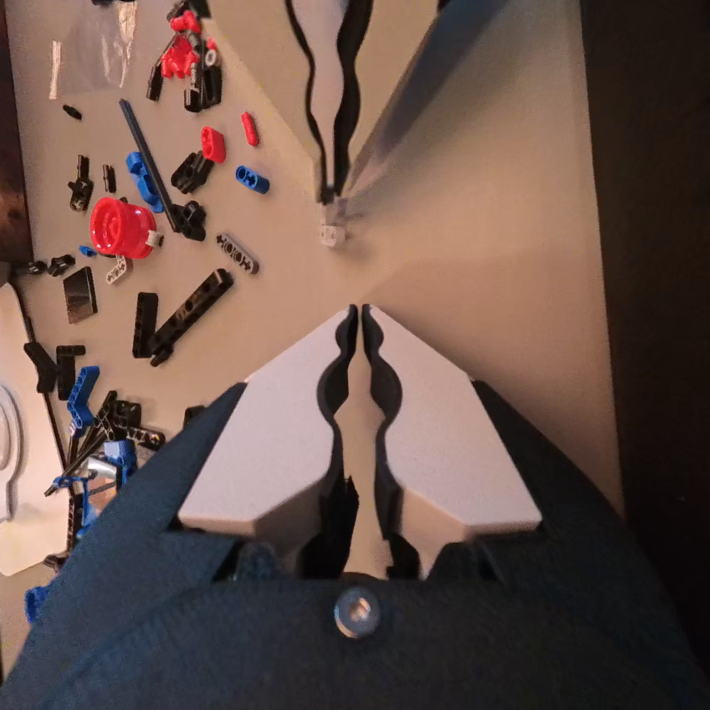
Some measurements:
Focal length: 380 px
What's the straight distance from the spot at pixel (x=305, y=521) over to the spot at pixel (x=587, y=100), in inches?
Around 5.5 in.
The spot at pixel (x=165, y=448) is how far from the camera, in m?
Somewhere near 0.078 m.
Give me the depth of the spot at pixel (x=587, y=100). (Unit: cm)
Maybe 11.2 cm.
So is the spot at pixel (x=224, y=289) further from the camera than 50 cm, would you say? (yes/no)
No.
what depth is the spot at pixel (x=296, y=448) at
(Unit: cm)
Looks like 7.8 cm.
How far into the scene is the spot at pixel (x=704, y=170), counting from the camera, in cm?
Roughly 8.6 cm from the viewpoint.
